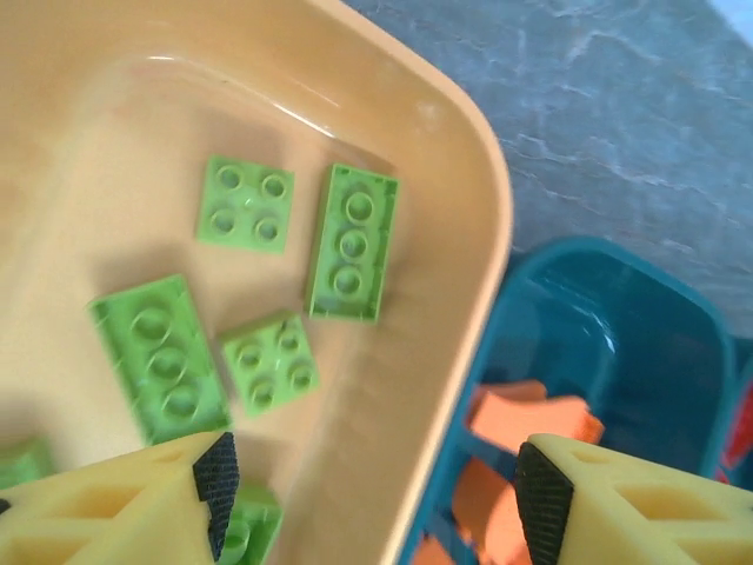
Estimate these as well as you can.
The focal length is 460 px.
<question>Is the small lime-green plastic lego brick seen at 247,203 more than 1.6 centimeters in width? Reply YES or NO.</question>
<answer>YES</answer>
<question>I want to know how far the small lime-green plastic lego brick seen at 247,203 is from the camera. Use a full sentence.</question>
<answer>The range from the camera to the small lime-green plastic lego brick seen at 247,203 is 17 centimeters.</answer>
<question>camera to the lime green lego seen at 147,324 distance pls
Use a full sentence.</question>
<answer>Measured from the camera, the lime green lego seen at 147,324 is 17 centimeters away.</answer>
